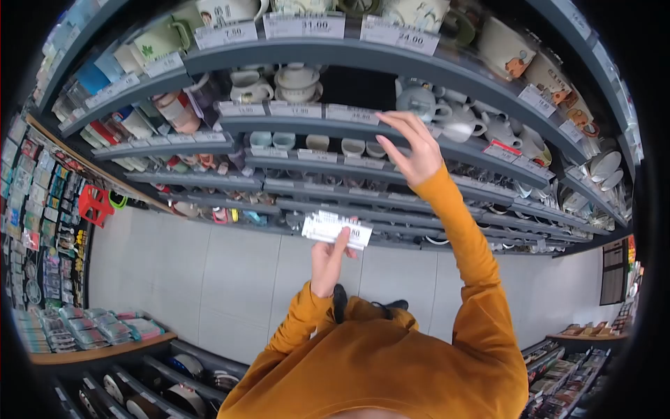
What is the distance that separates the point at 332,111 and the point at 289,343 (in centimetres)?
44.9

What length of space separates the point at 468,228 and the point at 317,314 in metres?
0.294

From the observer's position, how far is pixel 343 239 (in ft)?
1.148

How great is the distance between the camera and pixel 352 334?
36.2 cm

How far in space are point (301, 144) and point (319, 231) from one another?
293 millimetres

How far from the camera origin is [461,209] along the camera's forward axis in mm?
287

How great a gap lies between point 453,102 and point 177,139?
69.7 centimetres

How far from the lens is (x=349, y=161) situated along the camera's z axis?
0.530 metres

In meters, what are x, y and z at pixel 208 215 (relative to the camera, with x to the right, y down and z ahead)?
(-0.859, 0.010, 1.449)

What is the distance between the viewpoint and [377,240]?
1378mm

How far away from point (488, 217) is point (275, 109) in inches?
36.11

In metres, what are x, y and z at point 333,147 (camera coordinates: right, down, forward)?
(0.026, -0.171, 0.530)

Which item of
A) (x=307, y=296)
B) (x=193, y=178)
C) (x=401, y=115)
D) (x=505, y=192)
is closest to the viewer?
(x=401, y=115)

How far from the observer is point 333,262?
1.111 feet

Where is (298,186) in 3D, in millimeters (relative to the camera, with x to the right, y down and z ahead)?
(-87, -95, 742)

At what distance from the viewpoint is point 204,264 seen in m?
1.507

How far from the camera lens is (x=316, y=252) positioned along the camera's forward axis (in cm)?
35.2

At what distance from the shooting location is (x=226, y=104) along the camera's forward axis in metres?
0.352

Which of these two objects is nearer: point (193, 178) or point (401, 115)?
point (401, 115)

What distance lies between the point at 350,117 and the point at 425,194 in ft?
0.642

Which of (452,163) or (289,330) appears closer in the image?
(289,330)

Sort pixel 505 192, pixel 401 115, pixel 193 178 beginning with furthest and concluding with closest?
1. pixel 193 178
2. pixel 505 192
3. pixel 401 115
